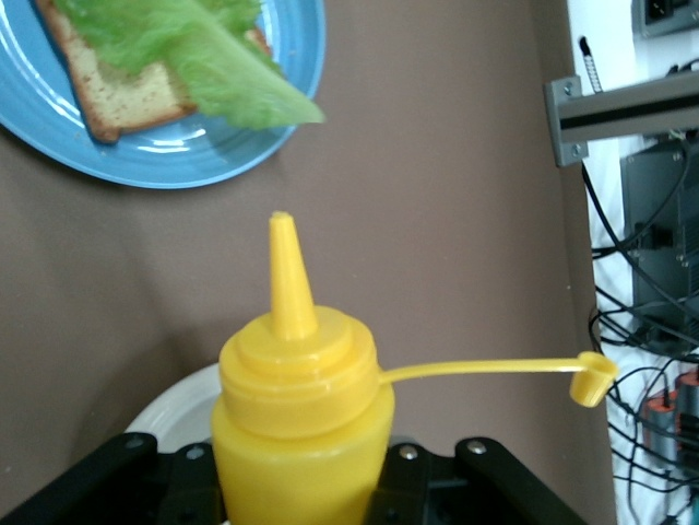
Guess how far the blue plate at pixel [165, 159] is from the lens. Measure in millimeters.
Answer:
254 millimeters.
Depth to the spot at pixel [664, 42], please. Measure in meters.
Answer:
0.478 meters.
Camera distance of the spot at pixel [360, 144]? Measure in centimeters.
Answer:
32.2 centimeters.
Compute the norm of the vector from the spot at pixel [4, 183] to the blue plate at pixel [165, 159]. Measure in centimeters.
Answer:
8.3 centimeters.
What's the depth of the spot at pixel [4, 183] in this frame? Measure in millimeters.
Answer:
229 millimeters.
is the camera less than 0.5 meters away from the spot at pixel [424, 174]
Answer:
Yep.
